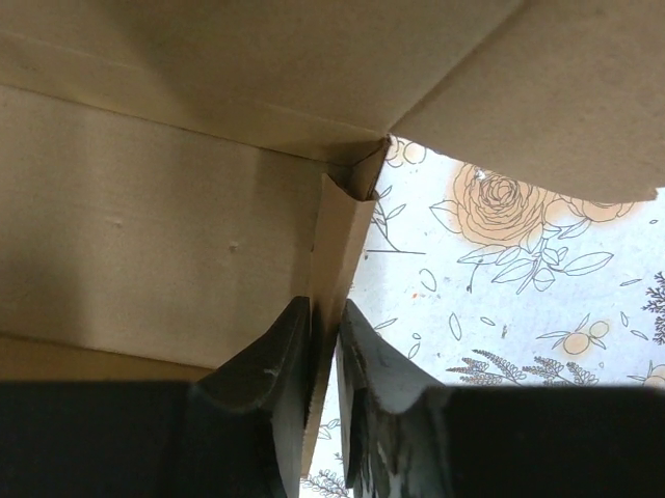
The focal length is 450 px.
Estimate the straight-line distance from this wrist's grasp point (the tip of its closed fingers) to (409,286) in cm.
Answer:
4.4

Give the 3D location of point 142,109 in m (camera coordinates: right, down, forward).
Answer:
(-0.062, -0.046, 0.146)

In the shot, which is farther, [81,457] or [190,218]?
[190,218]

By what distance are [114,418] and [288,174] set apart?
13.2cm

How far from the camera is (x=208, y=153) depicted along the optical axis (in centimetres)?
15.3

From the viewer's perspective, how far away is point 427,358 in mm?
188

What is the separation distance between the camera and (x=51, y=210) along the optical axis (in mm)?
154

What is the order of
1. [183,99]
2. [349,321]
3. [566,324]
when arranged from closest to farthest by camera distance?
[349,321] → [183,99] → [566,324]

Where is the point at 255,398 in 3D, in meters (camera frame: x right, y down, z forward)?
(-0.012, 0.023, 0.070)

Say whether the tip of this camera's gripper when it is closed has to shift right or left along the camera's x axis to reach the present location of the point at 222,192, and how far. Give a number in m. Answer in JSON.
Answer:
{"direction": "left", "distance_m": 0.035}

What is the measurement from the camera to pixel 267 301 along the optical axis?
17.1 centimetres

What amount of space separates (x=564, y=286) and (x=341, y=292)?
107 mm

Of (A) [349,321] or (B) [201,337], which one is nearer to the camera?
(A) [349,321]

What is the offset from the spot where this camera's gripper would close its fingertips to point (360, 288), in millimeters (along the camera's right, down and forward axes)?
(14, -4, 26)

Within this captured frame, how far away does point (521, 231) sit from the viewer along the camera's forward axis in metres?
0.17

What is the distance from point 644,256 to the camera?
18.3cm

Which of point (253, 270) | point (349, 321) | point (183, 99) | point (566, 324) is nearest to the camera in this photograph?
point (349, 321)

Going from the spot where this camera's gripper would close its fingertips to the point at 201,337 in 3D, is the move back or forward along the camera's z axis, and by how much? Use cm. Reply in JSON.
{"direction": "forward", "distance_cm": 2.4}

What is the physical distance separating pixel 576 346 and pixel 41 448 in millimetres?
207

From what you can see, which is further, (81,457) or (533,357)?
(533,357)

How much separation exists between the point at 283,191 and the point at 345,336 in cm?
6.5

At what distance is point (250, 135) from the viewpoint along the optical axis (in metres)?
0.15

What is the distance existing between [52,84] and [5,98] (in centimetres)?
1.8

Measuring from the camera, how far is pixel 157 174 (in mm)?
154

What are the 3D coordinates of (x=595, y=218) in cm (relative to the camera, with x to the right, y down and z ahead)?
(10.2, -1.2, 17.6)

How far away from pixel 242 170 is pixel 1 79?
80 millimetres

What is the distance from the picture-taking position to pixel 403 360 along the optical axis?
9.3 centimetres
